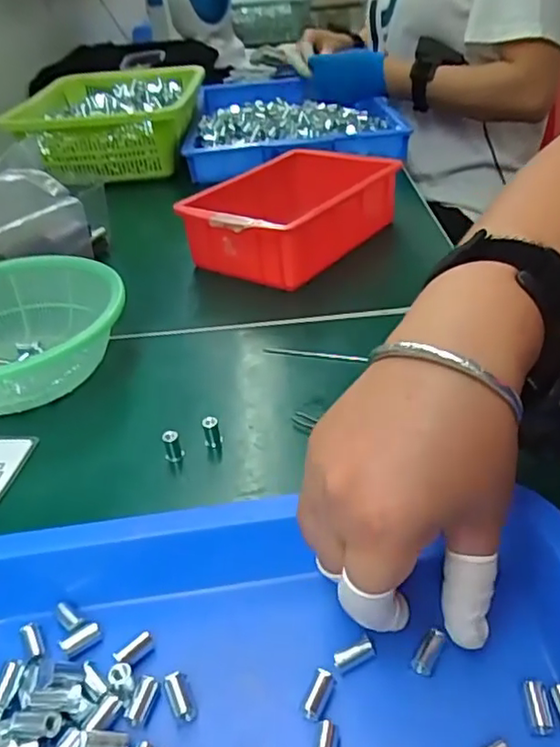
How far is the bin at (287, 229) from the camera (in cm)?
60.0
